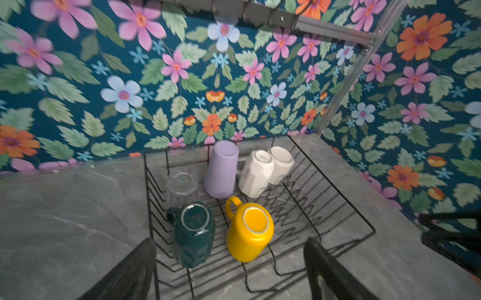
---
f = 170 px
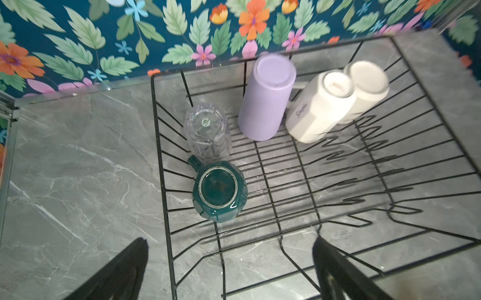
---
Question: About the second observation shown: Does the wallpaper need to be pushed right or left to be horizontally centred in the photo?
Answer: Right.

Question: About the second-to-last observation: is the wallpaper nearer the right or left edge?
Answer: Right.

